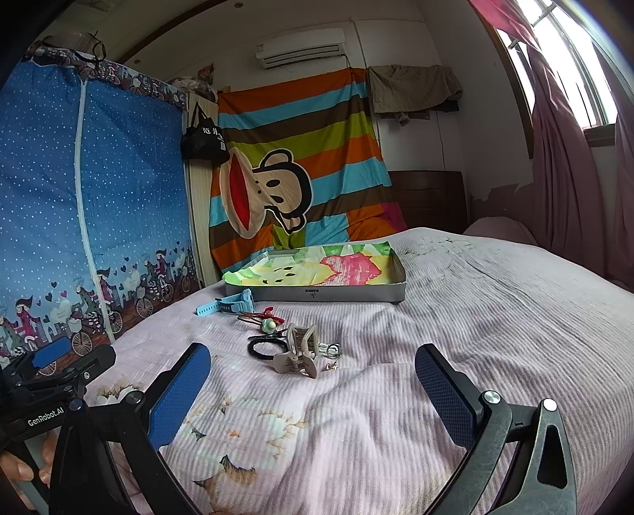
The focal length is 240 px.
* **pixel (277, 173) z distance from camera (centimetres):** 165
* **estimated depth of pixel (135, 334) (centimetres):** 31
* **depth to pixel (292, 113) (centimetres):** 159
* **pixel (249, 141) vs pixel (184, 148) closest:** pixel (184, 148)
